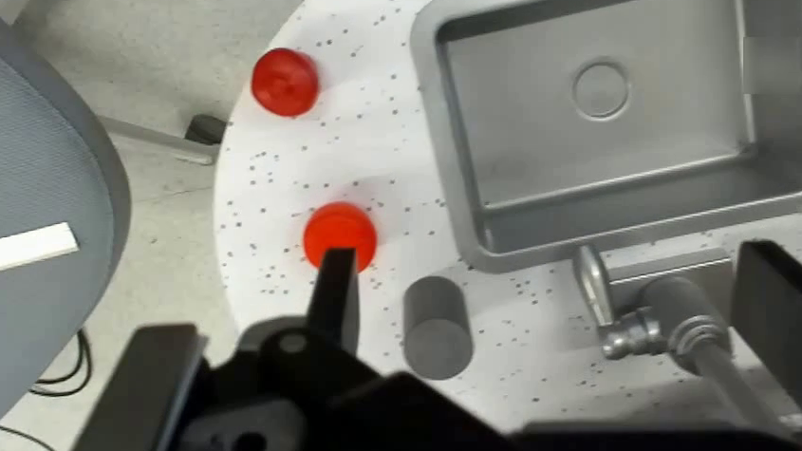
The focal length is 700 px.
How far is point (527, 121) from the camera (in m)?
0.51
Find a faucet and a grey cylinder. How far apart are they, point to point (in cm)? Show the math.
Faucet: at (683, 319), depth ≈ 41.0 cm
Grey cylinder: at (437, 327), depth ≈ 41.9 cm
Offset across the image ≈ 14.5 cm
Depth offset = 41.9 - 41.0 = 0.9 cm
Distance = √(offset across the image² + depth offset²) = √(14.5² + 0.9²) = 14.5 cm
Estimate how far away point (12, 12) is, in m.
0.83
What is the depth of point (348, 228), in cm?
42.6
